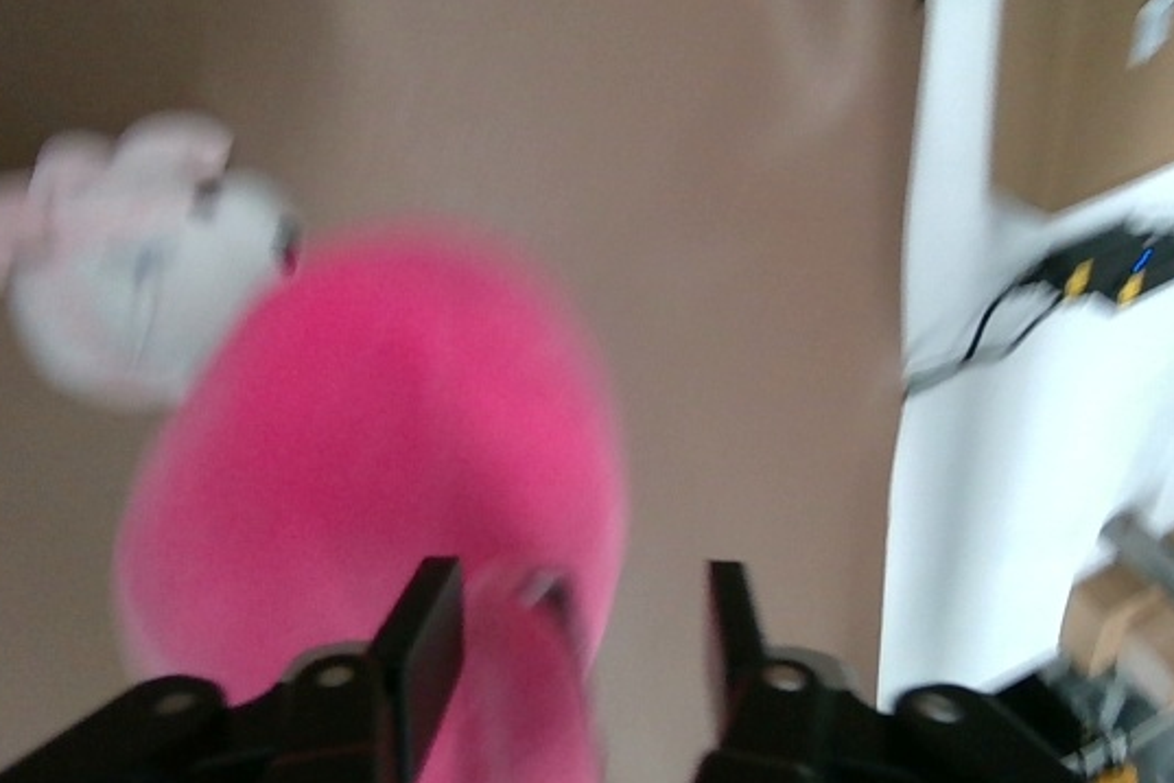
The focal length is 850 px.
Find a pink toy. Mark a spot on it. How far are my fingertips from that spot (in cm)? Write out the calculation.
Where the fingertips would meet: pixel (585, 640), depth ~ 16.4 cm
Pink toy: pixel (405, 407), depth ~ 19.4 cm
Ahead = object depth - fingertip depth = 19.4 - 16.4 = 3.0 cm
Right of the fingertips ~ -4.3 cm
Down from the fingertips ~ -4.2 cm
Total distance = sqrt(ahead**2 + right**2 + down**2) = sqrt(3.0**2 + (-4.3)**2 + (-4.2)**2) = 6.7 cm
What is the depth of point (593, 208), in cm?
56.9
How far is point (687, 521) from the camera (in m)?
0.775
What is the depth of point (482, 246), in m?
0.551
